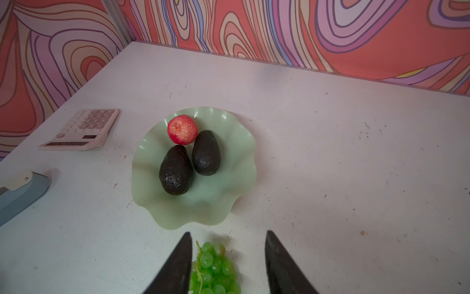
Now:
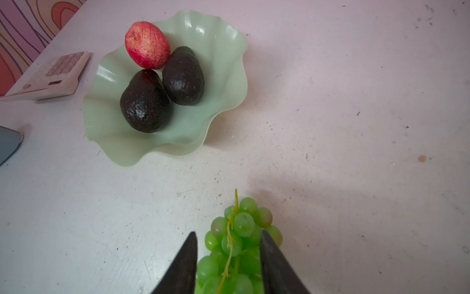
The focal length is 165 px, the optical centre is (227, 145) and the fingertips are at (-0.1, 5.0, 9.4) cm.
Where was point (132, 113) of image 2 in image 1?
[170, 183]
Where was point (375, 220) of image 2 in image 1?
[336, 276]
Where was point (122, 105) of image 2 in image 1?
[160, 175]
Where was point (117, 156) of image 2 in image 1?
[161, 220]
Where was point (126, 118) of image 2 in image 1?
[162, 184]
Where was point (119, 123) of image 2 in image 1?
[155, 187]
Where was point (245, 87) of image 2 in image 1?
[255, 176]
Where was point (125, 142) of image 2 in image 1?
[164, 206]
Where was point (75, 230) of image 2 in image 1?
[106, 276]
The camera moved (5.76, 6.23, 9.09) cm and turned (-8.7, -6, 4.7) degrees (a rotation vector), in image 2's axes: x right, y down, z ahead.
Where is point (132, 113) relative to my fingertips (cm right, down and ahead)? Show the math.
Same point in image 1: (170, 183)
Lens distortion: small
With the camera's turn undone = (170, 183) rotated by (8.7, 6, -4.7) degrees = (192, 160)
Shift in x = 192 - 132 = 60 px
Pixels from centre = 192 - 227 = -35 px
Depth = (focal length × move right - pixels from centre × move ahead) / shift = (165 × 5.76 - (-35) × 9.09) / 60 = (950.4 - (-318.15)) / 60 = 1268.55 / 60 = 21.1 cm
Right of the camera ≈ -12.0 cm
Down from the camera ≈ -3.9 cm
From the fingertips = (right, down, depth) - fingertips = (-12.0, -3.9, 21.1) - (-0.1, 5.0, 9.4) = (-11.9, -8.9, 11.7) cm
Would the fingertips close on that exact spot? no
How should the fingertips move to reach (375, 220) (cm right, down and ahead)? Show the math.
Same point in image 1: (336, 276)
Lens distortion: small, but non-square pixels can throw off triangulation
Estimated depth ≈ 16.1 cm
Right of the camera ≈ 14.6 cm
Down from the camera ≈ 6.9 cm
From the fingertips = (right, down, depth) - fingertips = (14.6, 6.9, 16.1) - (-0.1, 5.0, 9.4) = (14.7, 1.9, 6.7) cm
Would the fingertips close on that exact spot? no
